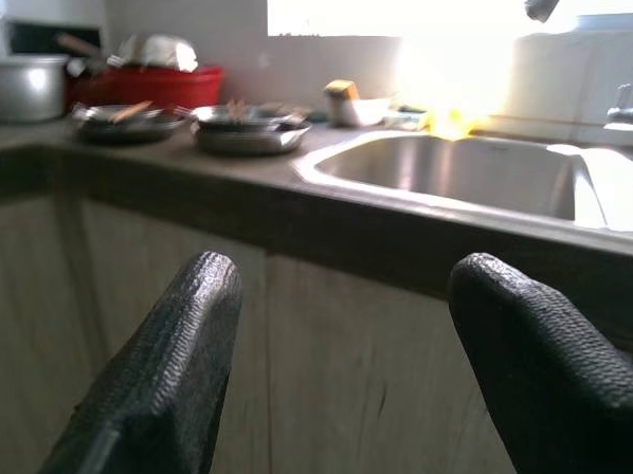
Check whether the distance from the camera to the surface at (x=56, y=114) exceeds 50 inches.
No
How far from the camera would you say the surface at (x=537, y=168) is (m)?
Approx. 0.771 metres
